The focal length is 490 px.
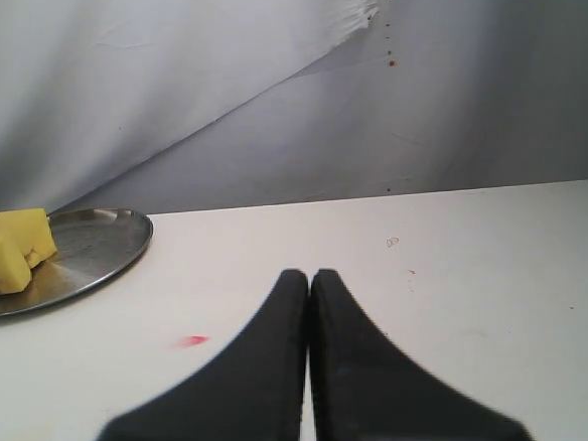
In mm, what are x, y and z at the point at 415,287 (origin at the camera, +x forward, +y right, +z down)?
(510, 124, 68)

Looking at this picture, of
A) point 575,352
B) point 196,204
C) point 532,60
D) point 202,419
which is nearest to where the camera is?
point 202,419

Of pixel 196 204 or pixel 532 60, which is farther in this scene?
pixel 196 204

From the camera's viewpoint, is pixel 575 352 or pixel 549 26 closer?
pixel 575 352

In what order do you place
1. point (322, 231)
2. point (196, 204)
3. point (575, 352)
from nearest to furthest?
1. point (575, 352)
2. point (322, 231)
3. point (196, 204)

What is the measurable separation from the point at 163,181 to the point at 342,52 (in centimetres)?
40.2

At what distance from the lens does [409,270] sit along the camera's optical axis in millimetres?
540

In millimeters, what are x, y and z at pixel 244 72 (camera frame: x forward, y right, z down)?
(822, -84, -247)

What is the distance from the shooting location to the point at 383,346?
87 millimetres

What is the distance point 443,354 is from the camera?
0.42 metres

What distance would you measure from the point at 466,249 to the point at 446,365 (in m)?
0.19

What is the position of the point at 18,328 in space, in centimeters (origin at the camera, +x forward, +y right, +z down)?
(52.5, -28.2, 11.0)

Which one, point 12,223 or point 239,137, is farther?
point 239,137

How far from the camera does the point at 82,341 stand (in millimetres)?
491

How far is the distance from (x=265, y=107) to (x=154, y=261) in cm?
35.7

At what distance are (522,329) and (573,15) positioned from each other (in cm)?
55.6

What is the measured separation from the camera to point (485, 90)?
31.87 inches

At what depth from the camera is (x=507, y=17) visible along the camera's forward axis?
0.76m

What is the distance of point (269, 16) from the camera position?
0.78 metres

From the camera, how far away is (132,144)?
885mm

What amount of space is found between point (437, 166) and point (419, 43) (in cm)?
21.7

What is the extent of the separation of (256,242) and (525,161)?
51.8 cm

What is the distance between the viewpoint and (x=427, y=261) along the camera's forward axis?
21.74 inches
